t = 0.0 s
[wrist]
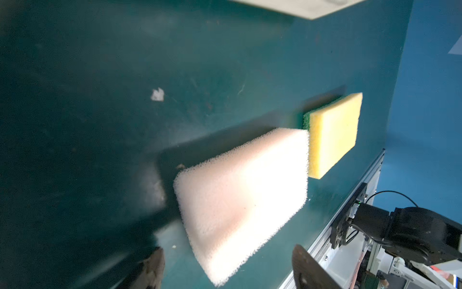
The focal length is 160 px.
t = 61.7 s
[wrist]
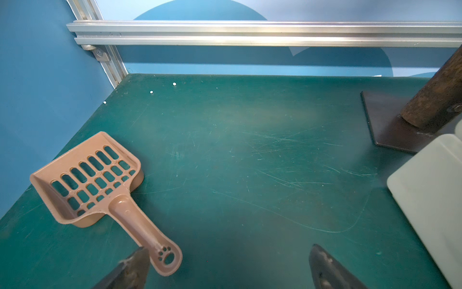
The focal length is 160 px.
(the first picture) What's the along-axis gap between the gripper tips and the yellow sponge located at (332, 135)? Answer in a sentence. In the gripper's forward direction, the gap from the tips to the yellow sponge located at (332, 135) measures 105 millimetres.
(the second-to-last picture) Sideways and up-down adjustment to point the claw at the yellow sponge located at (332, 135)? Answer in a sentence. Aiming the tool tip at the yellow sponge located at (332, 135) without moving forward requires 114 millimetres to the right and 27 millimetres up.
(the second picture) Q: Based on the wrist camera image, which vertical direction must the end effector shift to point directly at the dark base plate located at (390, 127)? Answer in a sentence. For pointing at the dark base plate located at (390, 127), the required shift in the wrist image is up.
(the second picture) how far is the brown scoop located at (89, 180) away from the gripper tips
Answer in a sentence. The brown scoop located at (89, 180) is located 199 millimetres from the end effector's fingertips.
